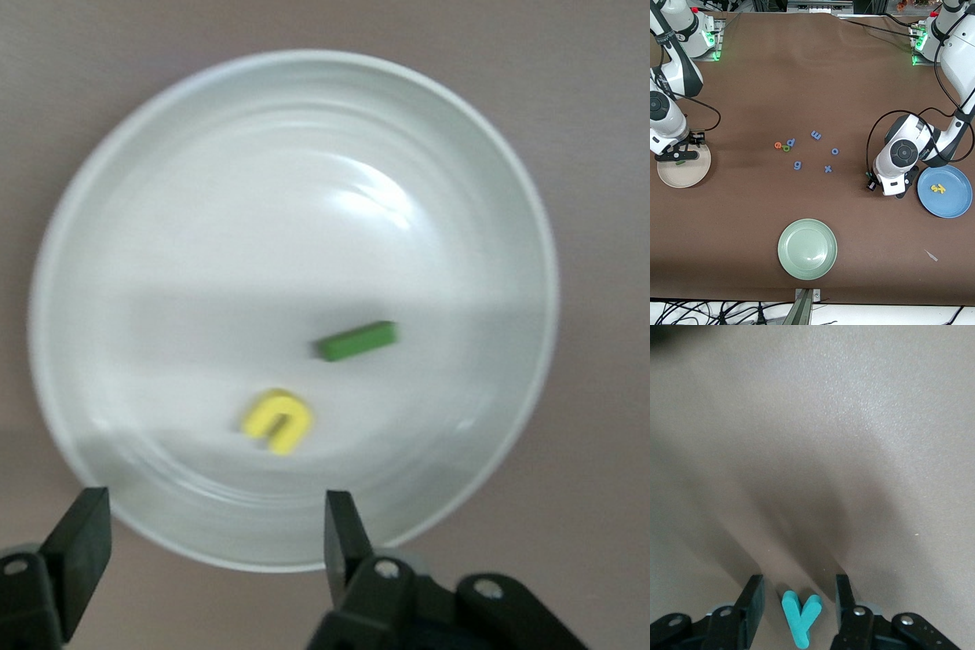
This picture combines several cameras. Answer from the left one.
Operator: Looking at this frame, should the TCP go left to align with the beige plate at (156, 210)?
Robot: Yes
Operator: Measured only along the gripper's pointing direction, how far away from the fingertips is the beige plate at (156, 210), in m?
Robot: 0.041 meters
